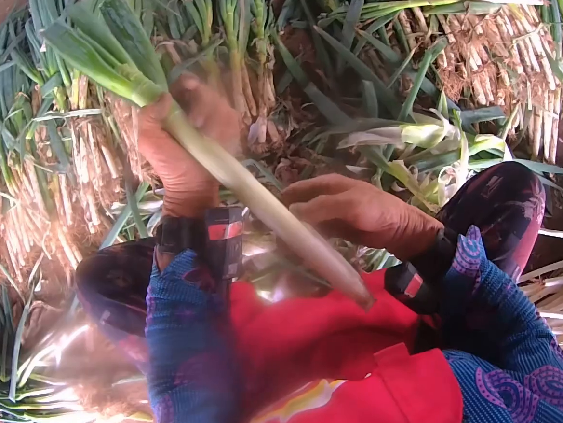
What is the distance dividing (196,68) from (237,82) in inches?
4.68

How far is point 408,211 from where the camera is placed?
0.285 meters

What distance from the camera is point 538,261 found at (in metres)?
0.702

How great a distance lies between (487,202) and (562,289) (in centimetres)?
70.9

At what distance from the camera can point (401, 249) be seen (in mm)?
280

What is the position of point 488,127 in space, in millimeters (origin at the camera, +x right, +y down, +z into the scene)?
(634, -272, 731)

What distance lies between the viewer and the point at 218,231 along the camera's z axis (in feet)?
0.839

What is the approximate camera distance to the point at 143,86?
0.253m

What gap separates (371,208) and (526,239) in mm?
277

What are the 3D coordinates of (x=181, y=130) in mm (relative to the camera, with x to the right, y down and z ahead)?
(-94, -77, 262)

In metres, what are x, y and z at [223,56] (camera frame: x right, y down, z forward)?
(-0.163, -0.431, 0.735)

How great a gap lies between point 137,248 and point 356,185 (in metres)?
0.318

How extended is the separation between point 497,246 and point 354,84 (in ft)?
2.154

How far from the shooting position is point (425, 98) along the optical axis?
722 millimetres

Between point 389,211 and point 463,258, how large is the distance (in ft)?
0.333

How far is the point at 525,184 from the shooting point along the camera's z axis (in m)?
0.316

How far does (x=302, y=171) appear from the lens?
778 millimetres

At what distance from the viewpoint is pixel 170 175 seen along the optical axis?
26.0cm
